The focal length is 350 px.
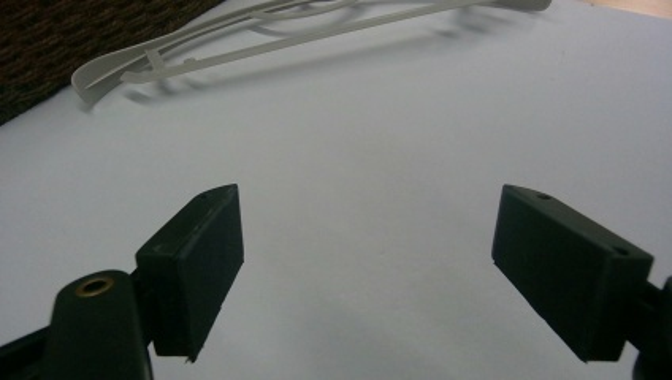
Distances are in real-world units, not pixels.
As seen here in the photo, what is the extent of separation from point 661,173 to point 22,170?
43.5 centimetres

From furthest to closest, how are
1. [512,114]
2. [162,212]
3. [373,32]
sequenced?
[373,32] → [512,114] → [162,212]

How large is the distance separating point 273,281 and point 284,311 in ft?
0.060

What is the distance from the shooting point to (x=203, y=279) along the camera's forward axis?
0.074 metres

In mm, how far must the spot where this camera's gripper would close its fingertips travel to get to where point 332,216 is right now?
100

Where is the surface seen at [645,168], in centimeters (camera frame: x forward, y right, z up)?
(21.6, 19.6, 1.3)

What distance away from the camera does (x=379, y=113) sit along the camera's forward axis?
26.0cm

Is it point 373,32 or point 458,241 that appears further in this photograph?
point 373,32

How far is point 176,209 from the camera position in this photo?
22.1cm

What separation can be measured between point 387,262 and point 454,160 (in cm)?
8.6

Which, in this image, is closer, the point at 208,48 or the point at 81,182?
the point at 81,182

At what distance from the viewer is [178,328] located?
6.9 cm

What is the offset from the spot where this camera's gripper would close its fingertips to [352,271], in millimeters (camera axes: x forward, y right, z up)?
(77, 1, -39)

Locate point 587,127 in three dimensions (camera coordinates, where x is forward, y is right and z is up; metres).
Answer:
(0.238, 0.175, 0.043)

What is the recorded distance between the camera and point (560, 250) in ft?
0.251

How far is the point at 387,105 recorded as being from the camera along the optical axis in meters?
0.264

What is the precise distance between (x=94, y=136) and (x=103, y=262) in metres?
0.118

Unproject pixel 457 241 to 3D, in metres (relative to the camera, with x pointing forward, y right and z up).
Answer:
(0.196, 0.069, -0.030)

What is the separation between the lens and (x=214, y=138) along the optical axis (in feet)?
0.844

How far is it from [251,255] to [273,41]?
218mm

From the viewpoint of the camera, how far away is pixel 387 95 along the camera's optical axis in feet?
0.885

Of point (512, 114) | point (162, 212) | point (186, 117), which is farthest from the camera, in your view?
point (186, 117)

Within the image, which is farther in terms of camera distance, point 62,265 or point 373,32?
point 373,32

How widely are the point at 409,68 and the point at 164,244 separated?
264 millimetres

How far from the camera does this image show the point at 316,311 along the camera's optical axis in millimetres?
178

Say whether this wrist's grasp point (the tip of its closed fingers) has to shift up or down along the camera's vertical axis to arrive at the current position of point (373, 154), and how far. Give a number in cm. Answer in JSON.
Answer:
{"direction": "up", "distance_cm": 3.1}

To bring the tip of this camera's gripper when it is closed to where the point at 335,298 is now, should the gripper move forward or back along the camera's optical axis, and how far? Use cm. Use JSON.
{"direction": "forward", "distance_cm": 6.9}
